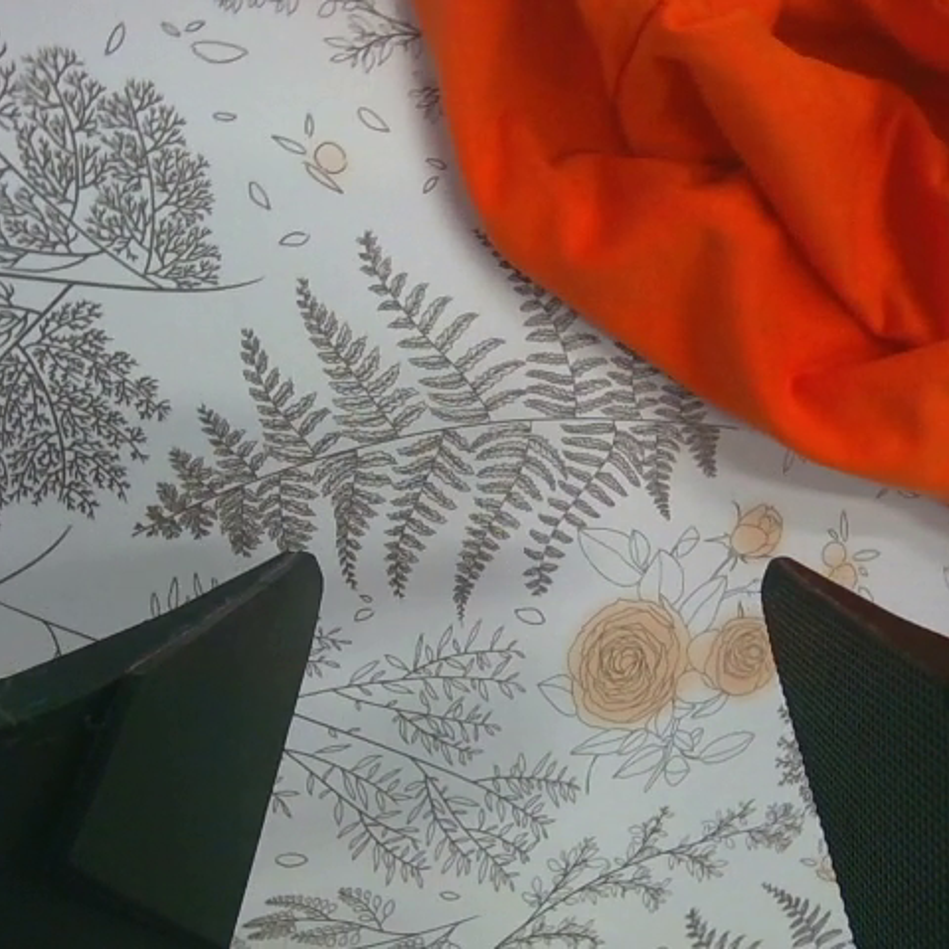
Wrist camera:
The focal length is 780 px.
jaw tip to the cloth near x=888, y=226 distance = 5.2 inches
